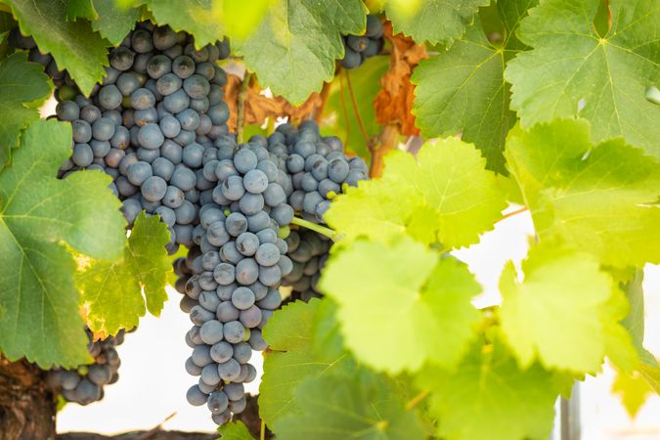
Q: How wide do my fingers need to spread to hold the grape cluster at (233,273), in centimeters?
A: 6.4 cm.
Q: Give your best guess for how wide the bunch of grapes at (154,126) is. Give it in centimeters.
A: 10.1 cm.
Q: Need to know how long the grape cluster at (233,273) is before moving on. Give it in centimeters.
A: 16.3 cm.
Q: i need the depth for the grape cluster at (233,273)
Give it in centimeters.
A: 65.9 cm.
Q: What would a ruler say the green grape leaf at (423,198) is, lengthwise, in centimeters?
A: 9.5 cm.
Q: Not the pixel distance, the real one: how far is the grape cluster at (233,273) from the bunch of grapes at (154,126), in centimeters?
A: 10.2 cm.
